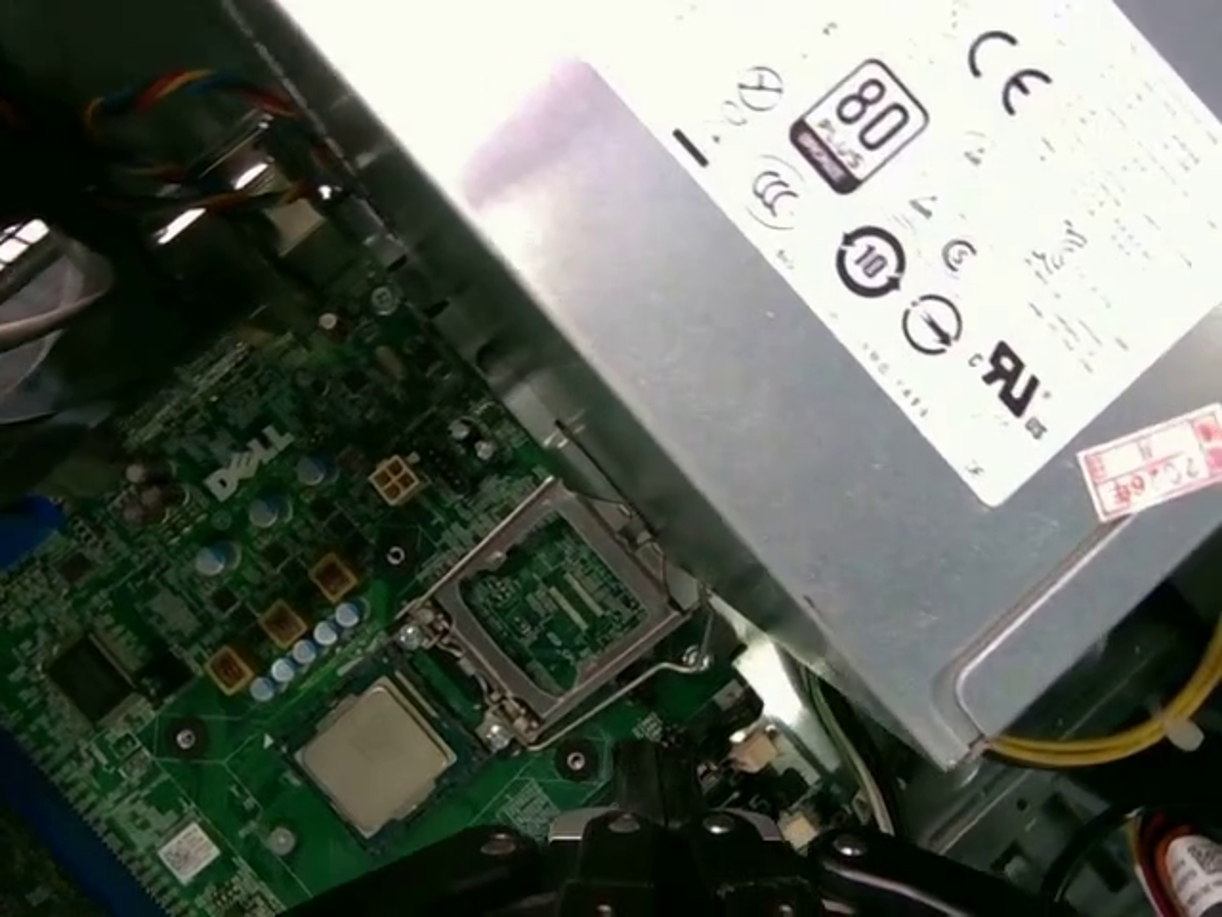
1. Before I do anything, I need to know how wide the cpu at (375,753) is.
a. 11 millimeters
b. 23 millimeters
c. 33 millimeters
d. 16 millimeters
c. 33 millimeters
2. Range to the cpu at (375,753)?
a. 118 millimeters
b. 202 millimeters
b. 202 millimeters
